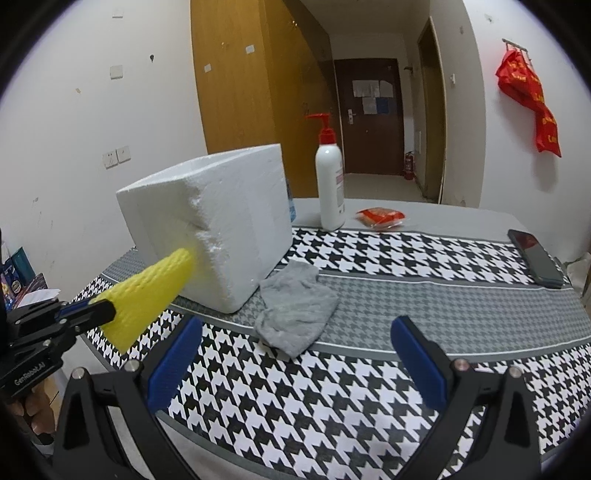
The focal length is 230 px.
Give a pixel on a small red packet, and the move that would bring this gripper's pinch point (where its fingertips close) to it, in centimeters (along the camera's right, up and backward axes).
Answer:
[381, 218], offset (14.4, 9.3, -23.5)

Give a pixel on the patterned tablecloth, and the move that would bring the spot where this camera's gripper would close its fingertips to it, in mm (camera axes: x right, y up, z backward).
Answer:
(332, 406), offset (28, -86, -17)

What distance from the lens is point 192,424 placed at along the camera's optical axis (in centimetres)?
13.4

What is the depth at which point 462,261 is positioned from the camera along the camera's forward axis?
266 millimetres

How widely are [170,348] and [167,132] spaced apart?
5.016 feet

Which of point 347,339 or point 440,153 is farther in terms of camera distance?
point 440,153

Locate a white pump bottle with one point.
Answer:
[330,185]

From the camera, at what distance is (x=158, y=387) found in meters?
0.06

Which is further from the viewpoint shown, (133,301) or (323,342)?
(323,342)

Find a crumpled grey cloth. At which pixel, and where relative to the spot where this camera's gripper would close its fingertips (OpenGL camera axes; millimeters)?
[295, 306], offset (-1, -20, -99)

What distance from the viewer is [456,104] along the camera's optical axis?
1.06 m

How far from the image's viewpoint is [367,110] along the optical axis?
2983mm

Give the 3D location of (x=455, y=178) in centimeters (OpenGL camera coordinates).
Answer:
(122.5, 55.8, -135.3)

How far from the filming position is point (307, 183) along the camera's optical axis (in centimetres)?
195.7

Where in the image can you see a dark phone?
(536, 259)

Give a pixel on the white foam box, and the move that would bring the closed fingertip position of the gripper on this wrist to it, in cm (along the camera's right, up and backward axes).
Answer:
(221, 222), offset (-7.2, 6.4, -7.8)

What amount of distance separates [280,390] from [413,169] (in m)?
3.73

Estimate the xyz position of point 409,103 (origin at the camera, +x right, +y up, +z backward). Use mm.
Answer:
(1788, 2323, -2654)

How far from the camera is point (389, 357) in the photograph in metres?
0.17

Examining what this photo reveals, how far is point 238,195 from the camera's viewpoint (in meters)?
0.22

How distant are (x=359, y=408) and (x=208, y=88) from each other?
1.82 m

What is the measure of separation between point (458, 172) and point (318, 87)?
5.817ft
